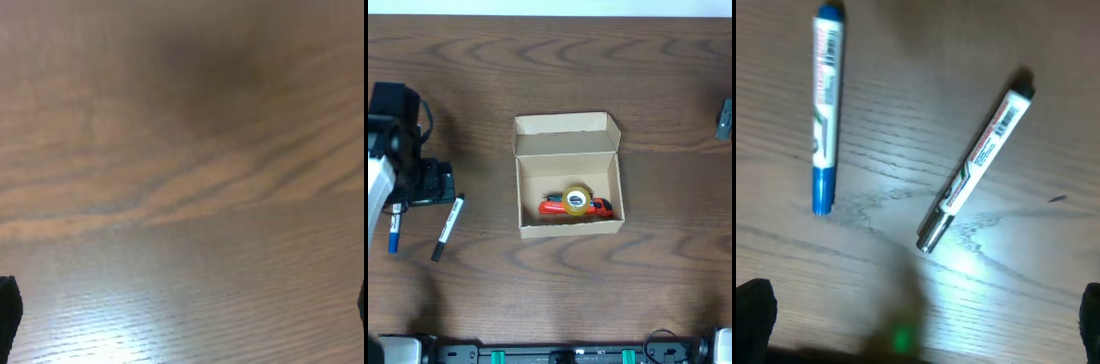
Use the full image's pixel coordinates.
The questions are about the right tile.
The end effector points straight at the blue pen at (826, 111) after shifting 6.2 cm to the left and 2.1 cm up.
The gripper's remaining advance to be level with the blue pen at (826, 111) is 13.7 cm.
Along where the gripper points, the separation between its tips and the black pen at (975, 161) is 13.1 cm.
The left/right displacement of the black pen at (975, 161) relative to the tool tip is 3.4 cm to the right.
